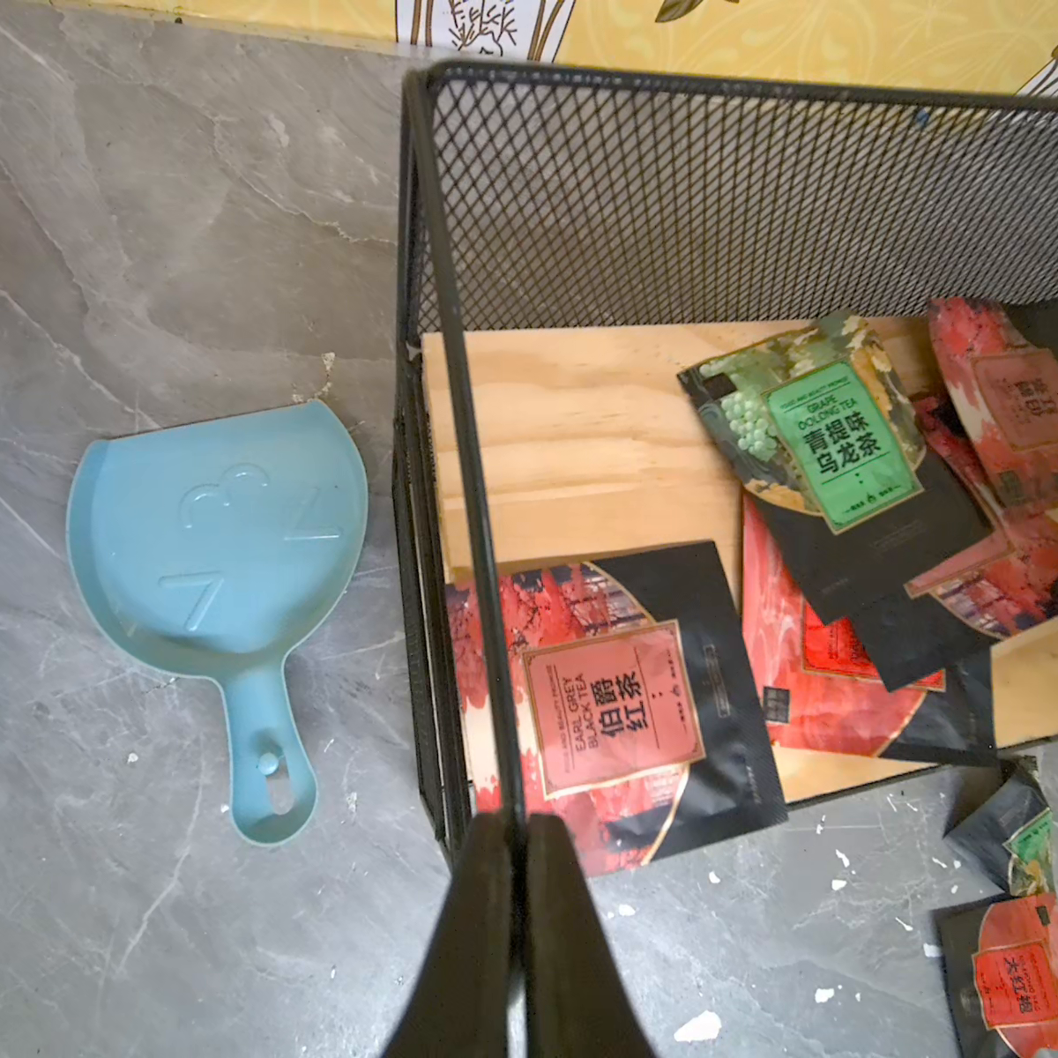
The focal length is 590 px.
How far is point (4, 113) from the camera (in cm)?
34.3
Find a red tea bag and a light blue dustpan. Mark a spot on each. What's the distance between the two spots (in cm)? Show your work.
Red tea bag: pixel (984, 578), depth: about 19.1 cm
Light blue dustpan: pixel (214, 523), depth: about 31.7 cm
Difference in the image plane: about 31.0 cm
Depth difference = 31.7 - 19.1 = 12.6 cm
Straight-line distance = sqrt(difference in the image plane^2 + depth difference^2) = sqrt(31.0^2 + 12.6^2) = 33.5 cm
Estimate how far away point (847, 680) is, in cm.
17.7
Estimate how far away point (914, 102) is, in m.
0.144
